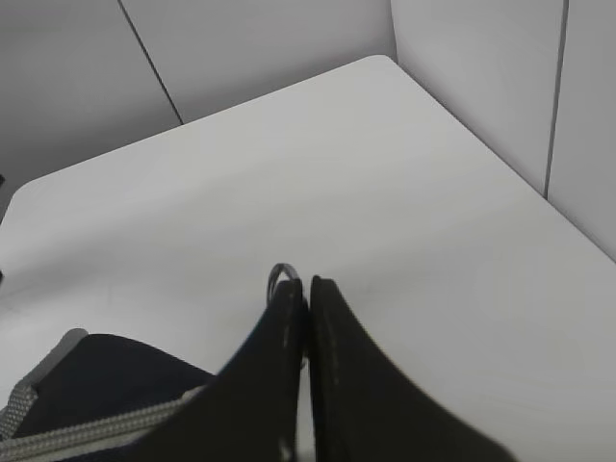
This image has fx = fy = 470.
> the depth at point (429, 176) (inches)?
approximately 20.2 inches
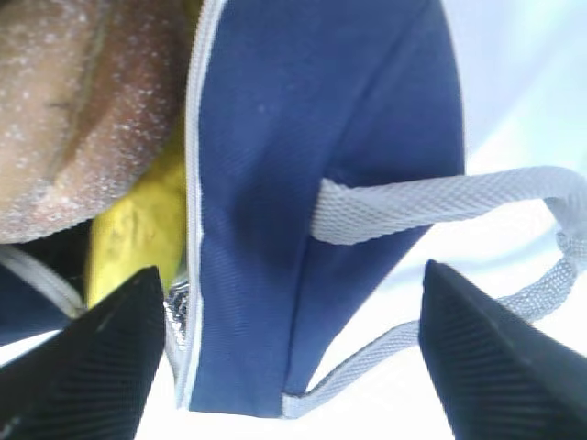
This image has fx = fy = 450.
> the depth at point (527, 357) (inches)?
approximately 3.0 inches
